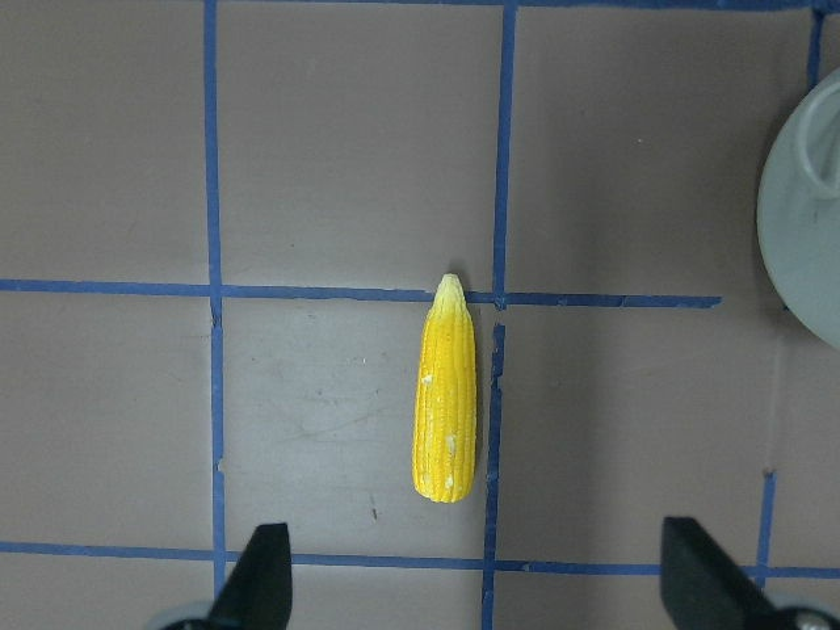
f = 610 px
The axial distance from the jaws to the corn at pixel (444, 406) is 30.5 cm.
